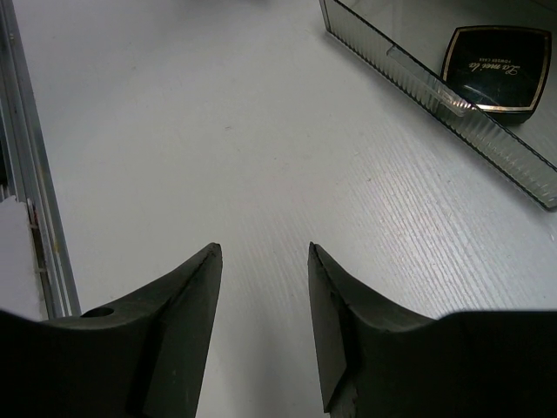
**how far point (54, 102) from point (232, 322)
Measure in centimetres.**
33.2

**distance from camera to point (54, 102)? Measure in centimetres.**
39.1

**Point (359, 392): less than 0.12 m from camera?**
Yes.

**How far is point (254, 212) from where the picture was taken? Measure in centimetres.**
29.4

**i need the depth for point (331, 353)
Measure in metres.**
0.089

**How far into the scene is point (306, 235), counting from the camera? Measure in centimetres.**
27.8

